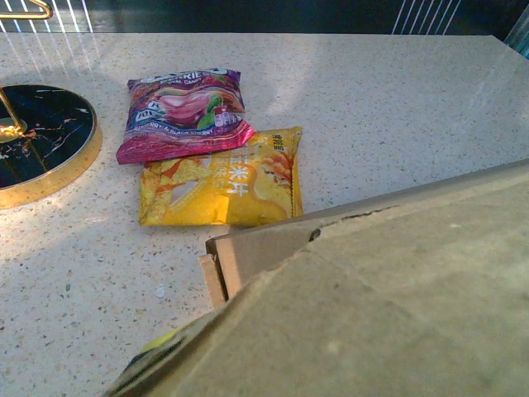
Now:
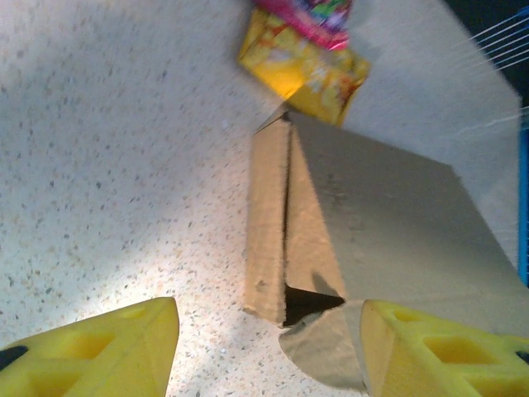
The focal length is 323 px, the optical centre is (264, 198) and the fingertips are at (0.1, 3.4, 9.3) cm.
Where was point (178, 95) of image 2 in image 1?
[91, 298]
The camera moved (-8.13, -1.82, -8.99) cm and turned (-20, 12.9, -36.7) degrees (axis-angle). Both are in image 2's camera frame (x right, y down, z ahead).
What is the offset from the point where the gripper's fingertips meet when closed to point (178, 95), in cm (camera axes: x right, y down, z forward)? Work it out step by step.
Match in image 1: (91, 298)
Lens distortion: small
Corrected for the turn = (91, 298) rotated by (20, -12.9, 36.7) degrees = (-12, 25)
Shift in x = -12 - 178 = -190 px
Pixels from centre = -12 - 264 = -276 px
Depth = (focal length × move right - pixels from centre × move ahead) / shift = (323 × (-8.13) - (-276) × (-8.99)) / (-190) = (-2625.99 - 2481.24) / (-190) = -5107.23 / (-190) = 26.9 cm
Right of the camera = (x - centre x) × depth / focal length = (178 - 264) × 26.9 / 323 = -7.2 cm
Down from the camera = (y - centre y) × depth / focal length = (95 - 198) × 26.9 / 323 = -8.6 cm
Offset = (right, down, depth) - fingertips = (-7.2, -8.6, 26.9) - (0.1, 3.4, 9.3) = (-7.3, -12.0, 17.6) cm
Between the fingers? no
